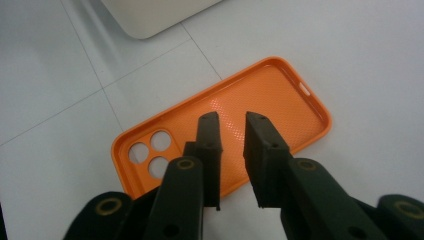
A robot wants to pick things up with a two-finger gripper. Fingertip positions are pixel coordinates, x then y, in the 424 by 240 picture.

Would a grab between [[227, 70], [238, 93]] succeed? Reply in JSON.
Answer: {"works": true}

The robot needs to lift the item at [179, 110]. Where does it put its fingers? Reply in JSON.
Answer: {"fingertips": [[191, 87], [206, 114]]}

